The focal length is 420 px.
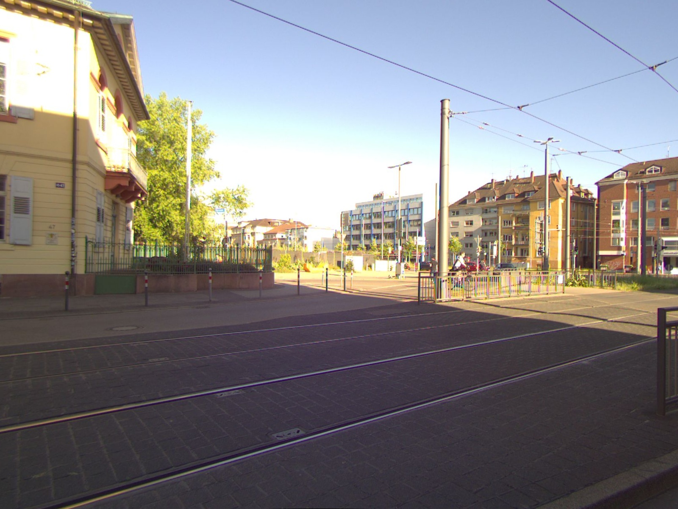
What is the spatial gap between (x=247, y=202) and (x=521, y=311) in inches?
2103

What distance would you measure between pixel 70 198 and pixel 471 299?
44.1 feet

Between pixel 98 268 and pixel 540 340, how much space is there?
13.5 m

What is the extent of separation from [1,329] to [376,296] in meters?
10.6

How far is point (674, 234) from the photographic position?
7538cm

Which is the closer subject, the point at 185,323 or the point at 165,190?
the point at 185,323

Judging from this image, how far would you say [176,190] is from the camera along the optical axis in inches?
2173

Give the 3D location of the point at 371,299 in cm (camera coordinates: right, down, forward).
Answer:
(108, 144, 1394)

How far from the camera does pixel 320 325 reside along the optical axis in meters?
8.18

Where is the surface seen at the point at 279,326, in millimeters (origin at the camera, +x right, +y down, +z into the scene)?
(-1169, 1347, 8062)

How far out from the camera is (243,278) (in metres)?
17.4

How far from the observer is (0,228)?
12.4 metres

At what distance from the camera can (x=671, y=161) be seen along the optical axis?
3079 inches

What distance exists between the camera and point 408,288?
61.0 ft

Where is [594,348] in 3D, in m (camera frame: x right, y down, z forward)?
(4.08, 1.44, 6.84)

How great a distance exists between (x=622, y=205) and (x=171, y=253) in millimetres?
88583

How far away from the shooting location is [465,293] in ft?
51.8

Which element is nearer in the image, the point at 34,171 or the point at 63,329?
the point at 63,329

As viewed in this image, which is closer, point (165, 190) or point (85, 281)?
point (85, 281)

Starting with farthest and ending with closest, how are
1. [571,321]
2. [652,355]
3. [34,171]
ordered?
[34,171]
[571,321]
[652,355]

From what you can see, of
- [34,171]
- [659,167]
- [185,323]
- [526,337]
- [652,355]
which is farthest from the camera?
[659,167]

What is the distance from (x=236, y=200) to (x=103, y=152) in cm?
4451

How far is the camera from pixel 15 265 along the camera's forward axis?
12.6 m
